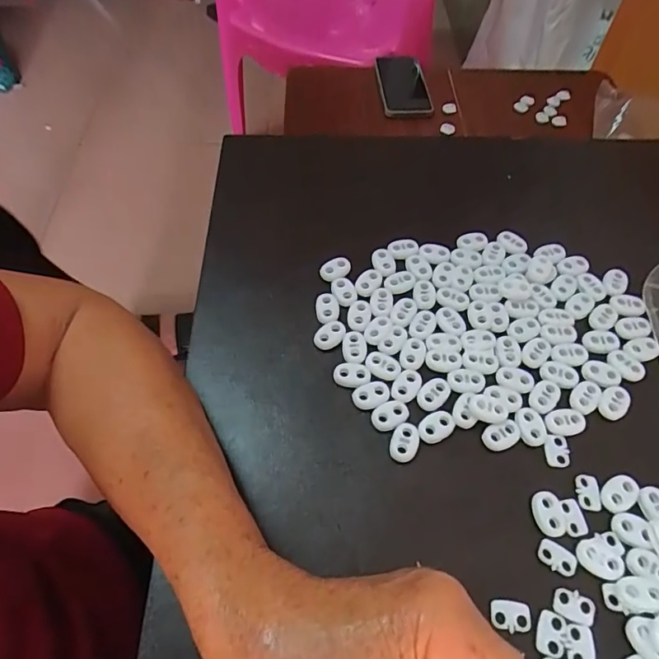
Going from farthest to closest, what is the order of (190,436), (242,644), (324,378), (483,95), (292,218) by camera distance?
(483,95) → (292,218) → (324,378) → (190,436) → (242,644)

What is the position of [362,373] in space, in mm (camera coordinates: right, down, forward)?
(20, 27, 297)

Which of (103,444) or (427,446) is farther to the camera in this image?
(427,446)

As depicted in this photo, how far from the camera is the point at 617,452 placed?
0.899 feet

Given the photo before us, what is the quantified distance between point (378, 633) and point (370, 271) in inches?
8.97

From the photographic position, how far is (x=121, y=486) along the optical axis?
218 mm

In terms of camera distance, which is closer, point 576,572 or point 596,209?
point 576,572

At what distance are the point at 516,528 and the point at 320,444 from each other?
114mm

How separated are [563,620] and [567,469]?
7.5cm

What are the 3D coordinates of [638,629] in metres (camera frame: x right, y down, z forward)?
(0.145, 0.141, 0.228)

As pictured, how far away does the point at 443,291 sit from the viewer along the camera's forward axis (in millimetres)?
331

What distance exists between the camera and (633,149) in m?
0.433

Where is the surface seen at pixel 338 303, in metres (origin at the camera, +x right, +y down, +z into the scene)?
(0.006, -0.017, 0.324)

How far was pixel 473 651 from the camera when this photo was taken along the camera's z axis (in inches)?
5.84

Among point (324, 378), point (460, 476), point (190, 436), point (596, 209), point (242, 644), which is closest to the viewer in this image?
point (242, 644)

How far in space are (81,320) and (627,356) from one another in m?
0.327

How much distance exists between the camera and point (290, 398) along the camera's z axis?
291mm

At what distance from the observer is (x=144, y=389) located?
0.785 feet

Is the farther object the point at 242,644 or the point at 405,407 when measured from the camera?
the point at 405,407

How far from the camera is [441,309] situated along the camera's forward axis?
0.323 meters

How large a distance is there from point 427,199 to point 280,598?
345 mm

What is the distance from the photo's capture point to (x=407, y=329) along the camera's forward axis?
1.034 feet

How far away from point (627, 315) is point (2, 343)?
366 millimetres
